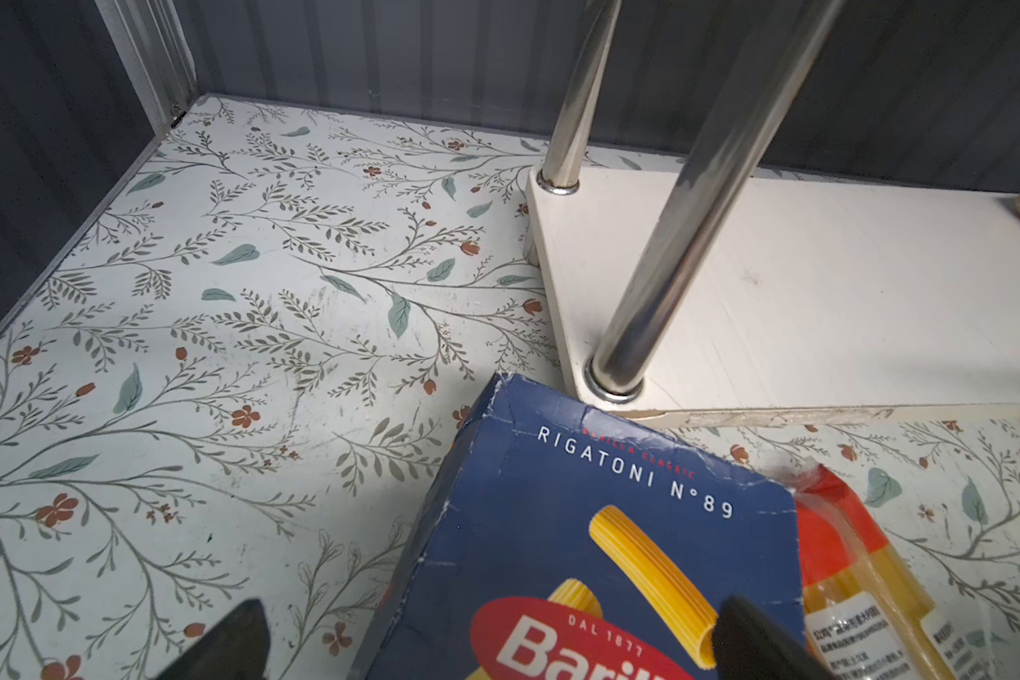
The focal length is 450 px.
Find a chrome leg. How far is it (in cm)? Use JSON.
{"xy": [784, 42], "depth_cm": 11.6}
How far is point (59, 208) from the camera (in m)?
0.378
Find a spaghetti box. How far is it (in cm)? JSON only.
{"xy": [537, 654], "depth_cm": 15.2}
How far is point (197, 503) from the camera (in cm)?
23.3
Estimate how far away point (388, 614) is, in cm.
15.8
